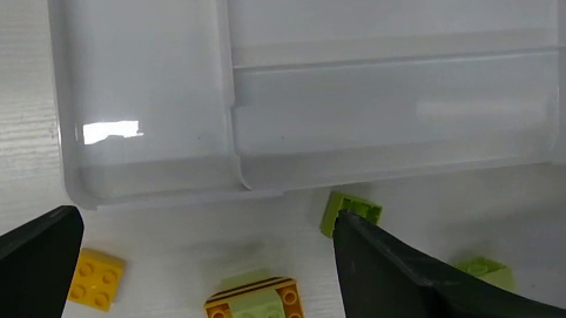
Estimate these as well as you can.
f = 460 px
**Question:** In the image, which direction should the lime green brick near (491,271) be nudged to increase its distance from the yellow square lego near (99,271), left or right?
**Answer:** Right

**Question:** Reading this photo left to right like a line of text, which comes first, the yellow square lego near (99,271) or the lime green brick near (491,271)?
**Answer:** The yellow square lego

